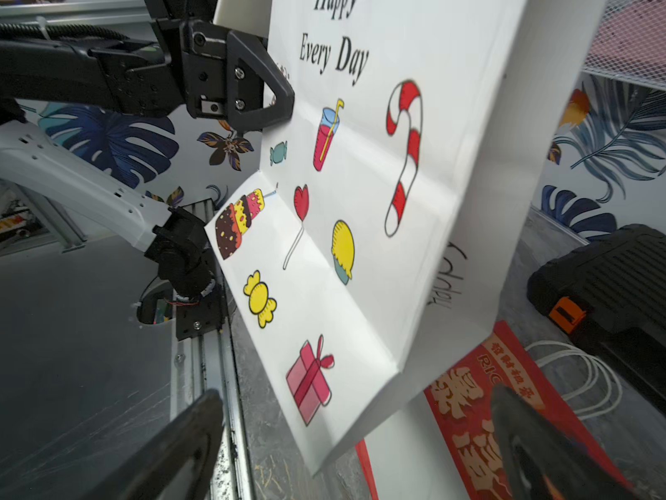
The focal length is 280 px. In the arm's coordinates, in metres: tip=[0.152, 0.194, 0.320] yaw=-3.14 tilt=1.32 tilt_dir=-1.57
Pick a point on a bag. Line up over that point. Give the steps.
Bag: at (365, 237)
Spot straight below the gripper: below the picture
Error right in the picture ≈ 0.001 m
Error up in the picture ≈ 0.067 m
Picture right, in the arm's axes = (cos(yaw), sin(yaw)) = (cos(-3.14), sin(-3.14)) = (-1.000, -0.002)
Picture up, in the arm's axes = (-sin(yaw), cos(yaw)) = (0.002, -1.000)
Move = error right * picture right + error up * picture up = 0.001 * (-1.000, -0.002) + 0.067 * (0.002, -1.000) = (-0.001, -0.067) m
Target = tip + move = (0.152, 0.194) + (-0.001, -0.067) = (0.151, 0.127) m
Distance to move = sqrt((-0.001)^2 + (-0.067)^2) = 0.067 m
Lined up to begin with (within 0.02 m)? 0.067 >= 0.02, so no
